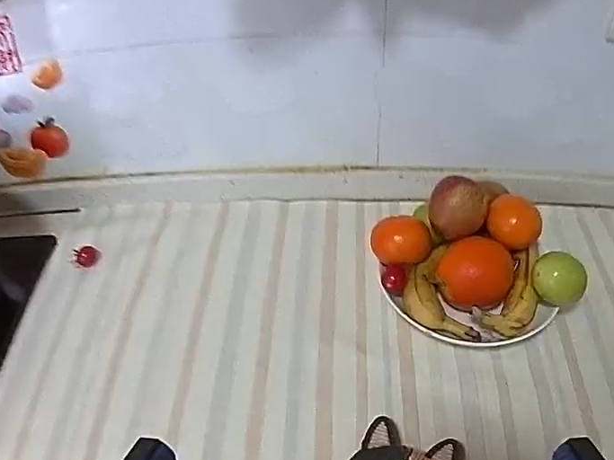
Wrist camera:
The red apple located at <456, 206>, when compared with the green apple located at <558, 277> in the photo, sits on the left.
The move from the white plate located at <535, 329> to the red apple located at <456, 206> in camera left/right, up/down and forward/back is 3.2 inches left, 4.9 inches up and 0.3 inches forward.
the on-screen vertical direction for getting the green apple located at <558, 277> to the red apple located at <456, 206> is up
